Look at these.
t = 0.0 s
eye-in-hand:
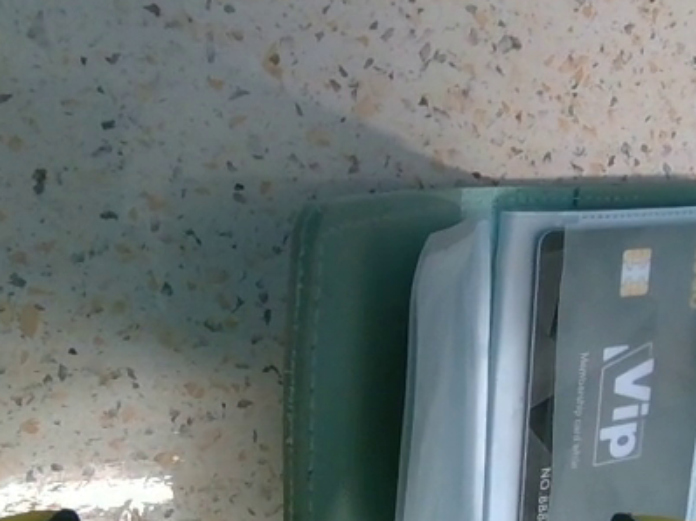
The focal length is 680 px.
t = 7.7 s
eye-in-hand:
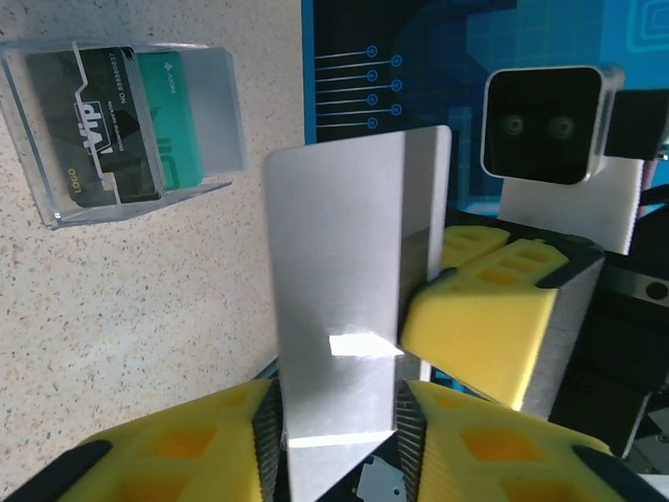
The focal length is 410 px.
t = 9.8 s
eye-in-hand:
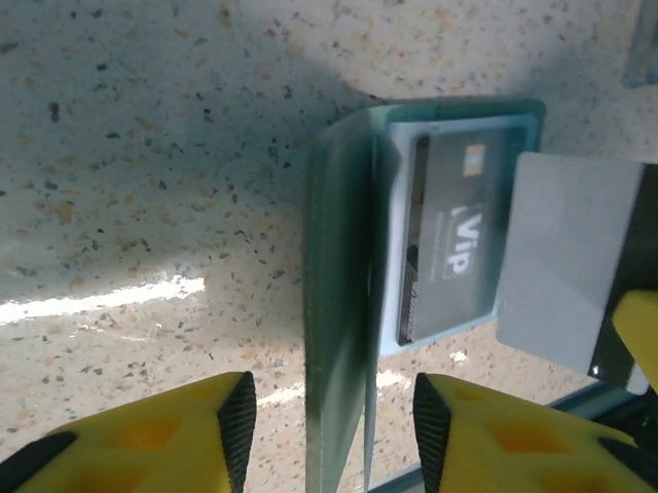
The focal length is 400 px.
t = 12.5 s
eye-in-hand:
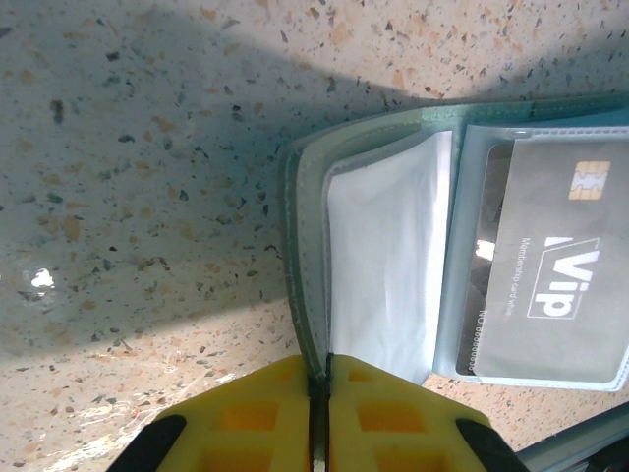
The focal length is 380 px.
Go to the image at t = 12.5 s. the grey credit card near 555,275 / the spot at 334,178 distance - 91 mm
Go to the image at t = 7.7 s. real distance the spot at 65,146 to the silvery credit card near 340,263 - 236 mm
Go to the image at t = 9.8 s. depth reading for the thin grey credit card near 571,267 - 140 mm
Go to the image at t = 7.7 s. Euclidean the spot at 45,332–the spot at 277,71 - 420 mm
